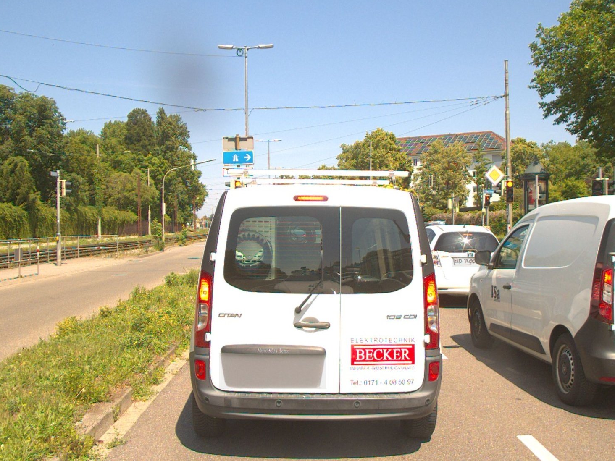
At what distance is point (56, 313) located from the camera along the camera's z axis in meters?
12.2

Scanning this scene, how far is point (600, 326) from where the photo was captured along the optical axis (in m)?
5.46

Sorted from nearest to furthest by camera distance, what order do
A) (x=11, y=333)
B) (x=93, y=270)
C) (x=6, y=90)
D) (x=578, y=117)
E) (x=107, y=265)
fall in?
(x=11, y=333)
(x=93, y=270)
(x=107, y=265)
(x=578, y=117)
(x=6, y=90)

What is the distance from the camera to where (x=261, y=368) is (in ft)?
14.1

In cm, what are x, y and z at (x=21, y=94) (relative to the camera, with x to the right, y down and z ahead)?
(-2838, -1291, 6740)

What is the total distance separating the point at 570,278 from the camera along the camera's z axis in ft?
19.8

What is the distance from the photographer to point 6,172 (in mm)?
54481

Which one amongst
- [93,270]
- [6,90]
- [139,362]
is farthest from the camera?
[6,90]

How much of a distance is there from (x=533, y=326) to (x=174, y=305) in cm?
595

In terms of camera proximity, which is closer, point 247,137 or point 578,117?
point 247,137

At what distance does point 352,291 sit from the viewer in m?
4.29

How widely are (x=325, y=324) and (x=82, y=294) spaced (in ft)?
40.9

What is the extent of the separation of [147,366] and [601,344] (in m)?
4.07

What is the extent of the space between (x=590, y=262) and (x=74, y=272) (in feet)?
67.6

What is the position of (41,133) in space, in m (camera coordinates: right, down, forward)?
(-24.95, -8.69, 63.72)

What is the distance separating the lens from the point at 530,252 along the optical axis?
7.12 meters

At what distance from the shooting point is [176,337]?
8.11 metres

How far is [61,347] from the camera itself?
7040mm

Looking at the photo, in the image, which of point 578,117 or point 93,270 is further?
point 578,117

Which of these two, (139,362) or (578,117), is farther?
(578,117)

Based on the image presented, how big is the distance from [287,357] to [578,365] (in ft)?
9.48

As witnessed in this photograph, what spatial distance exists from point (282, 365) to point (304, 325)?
306mm

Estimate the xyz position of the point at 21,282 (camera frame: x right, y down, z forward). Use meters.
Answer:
(-8.00, 1.39, 19.01)
